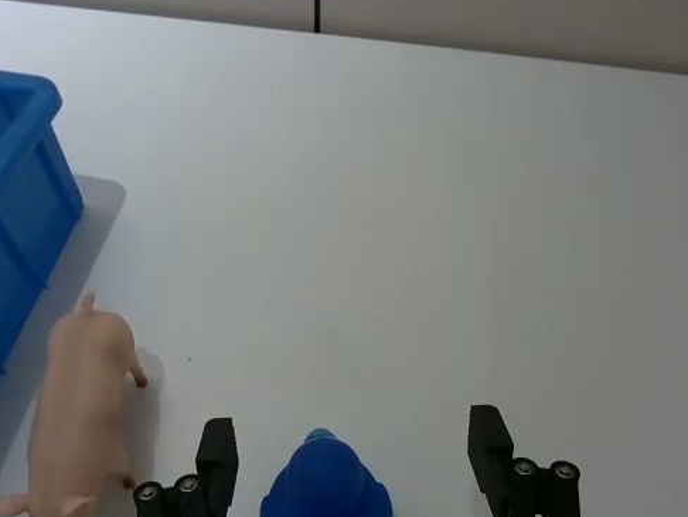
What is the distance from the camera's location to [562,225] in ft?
1.048

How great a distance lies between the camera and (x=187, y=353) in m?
0.260

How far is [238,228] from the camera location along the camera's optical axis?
1.015ft

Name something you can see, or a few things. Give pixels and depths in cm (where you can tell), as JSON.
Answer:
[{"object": "tan animal doll", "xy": [79, 424], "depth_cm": 18.4}, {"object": "tabletop", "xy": [523, 204], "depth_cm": 32.8}, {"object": "blue doll", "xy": [326, 503]}]

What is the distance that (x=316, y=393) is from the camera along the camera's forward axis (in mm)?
250

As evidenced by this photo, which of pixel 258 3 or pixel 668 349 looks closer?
pixel 668 349

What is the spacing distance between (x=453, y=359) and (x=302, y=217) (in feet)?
0.381

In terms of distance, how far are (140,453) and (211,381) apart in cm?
4.3

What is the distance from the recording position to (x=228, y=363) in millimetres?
258

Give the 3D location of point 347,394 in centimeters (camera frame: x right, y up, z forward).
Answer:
(0.1, -6.2, 25.0)

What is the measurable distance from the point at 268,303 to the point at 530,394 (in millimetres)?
132

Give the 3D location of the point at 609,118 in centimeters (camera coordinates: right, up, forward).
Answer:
(17.7, 9.4, 37.9)

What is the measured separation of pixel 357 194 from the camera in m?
0.328

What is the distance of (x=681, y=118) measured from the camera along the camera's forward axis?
38.0 cm

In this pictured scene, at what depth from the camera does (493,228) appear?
316 mm

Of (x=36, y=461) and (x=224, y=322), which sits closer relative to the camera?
(x=36, y=461)

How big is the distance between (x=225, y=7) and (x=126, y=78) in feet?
0.340

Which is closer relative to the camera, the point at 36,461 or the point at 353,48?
the point at 36,461
